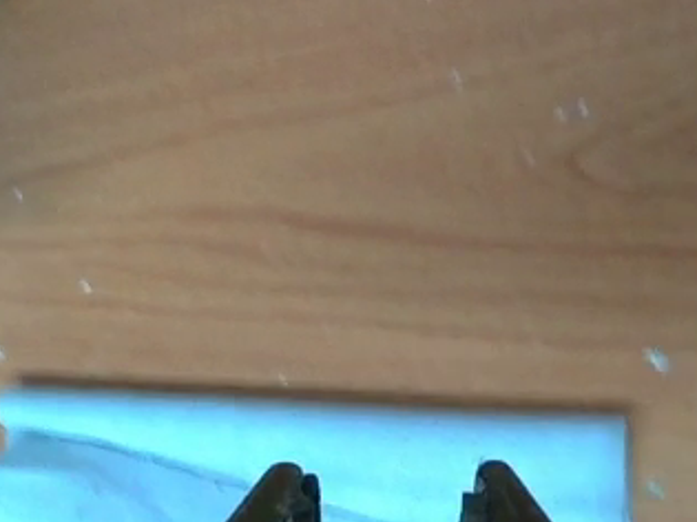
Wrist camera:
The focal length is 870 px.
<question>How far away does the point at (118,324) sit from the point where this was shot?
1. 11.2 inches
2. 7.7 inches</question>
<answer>2</answer>
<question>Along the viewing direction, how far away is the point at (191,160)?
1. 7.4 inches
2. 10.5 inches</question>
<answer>1</answer>
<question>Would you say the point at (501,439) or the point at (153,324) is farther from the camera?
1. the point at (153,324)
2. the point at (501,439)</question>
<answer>1</answer>
